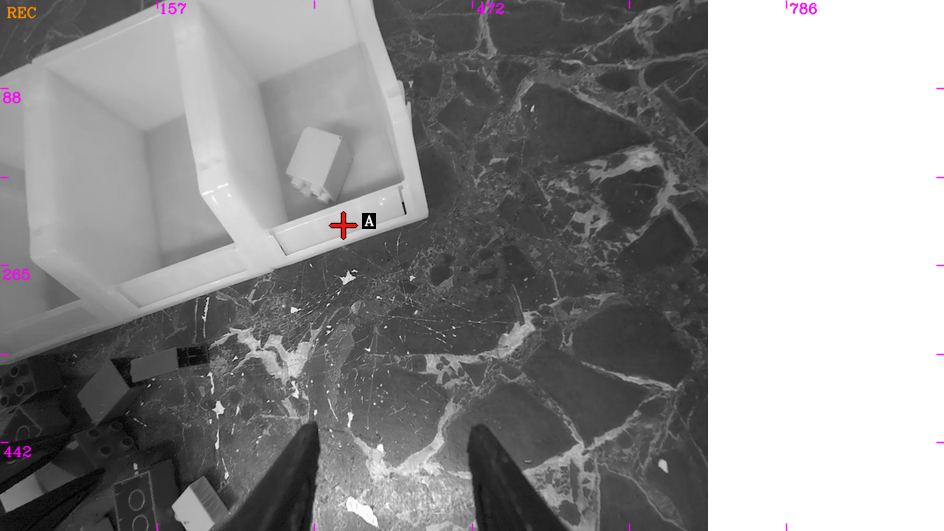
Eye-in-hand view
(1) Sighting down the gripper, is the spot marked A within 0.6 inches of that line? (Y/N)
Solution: N
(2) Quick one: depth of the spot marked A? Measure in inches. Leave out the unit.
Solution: 8
